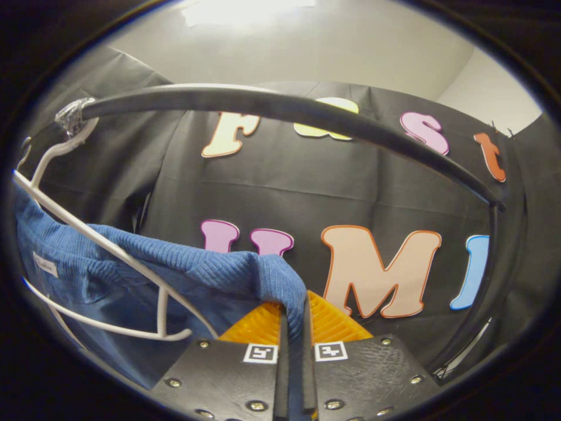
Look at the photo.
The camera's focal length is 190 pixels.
Q: How far is the surface at (256, 138) from me, looking through this camera in cm?
A: The photo places the surface at (256, 138) at a depth of 62.9 cm.
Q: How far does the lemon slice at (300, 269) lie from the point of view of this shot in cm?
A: This image doesn't seem to have a lemon slice in it.
